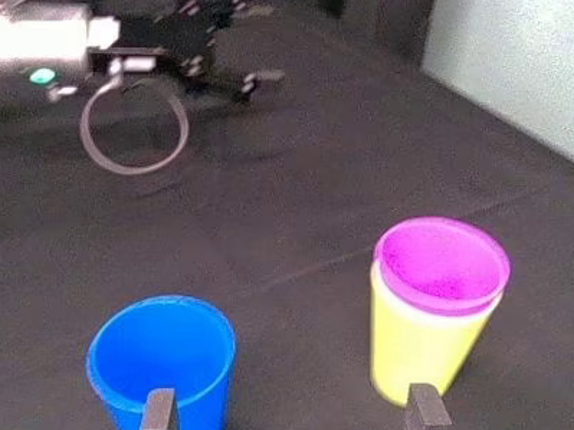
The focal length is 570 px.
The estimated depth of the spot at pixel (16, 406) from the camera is 0.315 meters.
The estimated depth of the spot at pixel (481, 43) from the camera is 0.971 meters.
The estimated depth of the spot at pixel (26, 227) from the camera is 0.444 meters.
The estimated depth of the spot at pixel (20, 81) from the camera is 0.657 meters.
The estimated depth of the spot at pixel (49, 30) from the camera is 0.406 meters.
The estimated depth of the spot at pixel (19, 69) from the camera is 0.413 meters.
